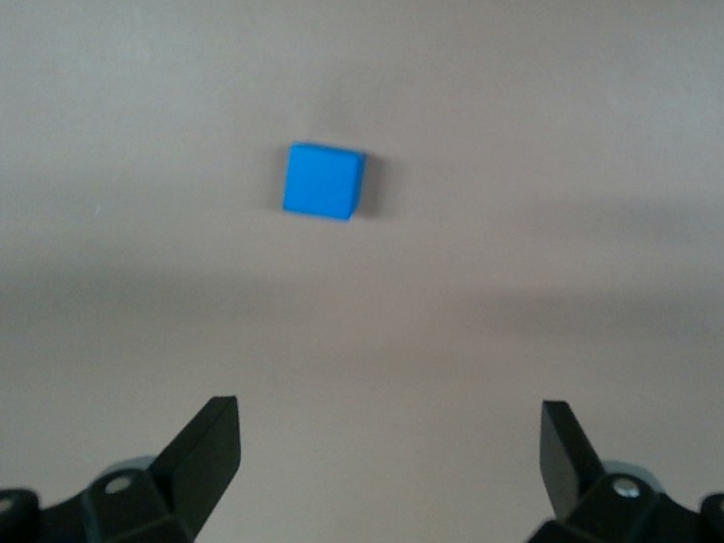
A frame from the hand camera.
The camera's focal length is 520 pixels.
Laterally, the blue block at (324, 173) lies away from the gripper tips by 0.061 m left.
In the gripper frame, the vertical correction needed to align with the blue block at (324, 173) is 0.073 m up.
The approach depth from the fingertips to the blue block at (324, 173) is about 0.209 m.
